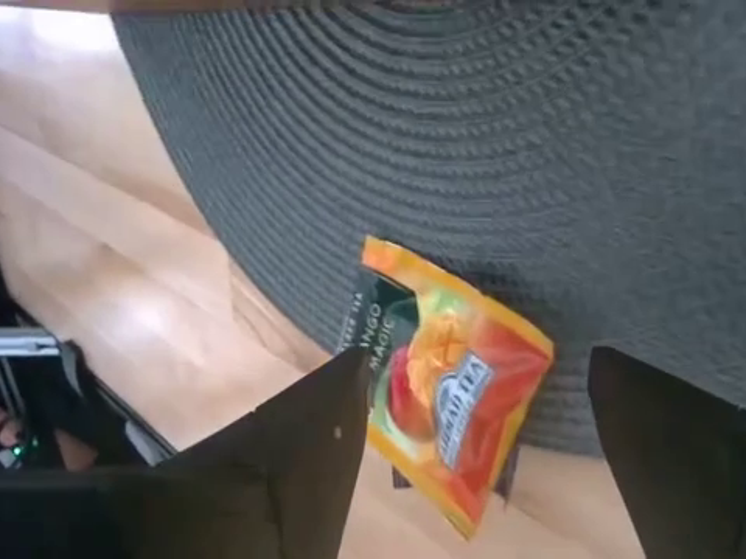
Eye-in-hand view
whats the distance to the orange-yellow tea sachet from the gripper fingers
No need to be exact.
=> 3 centimeters
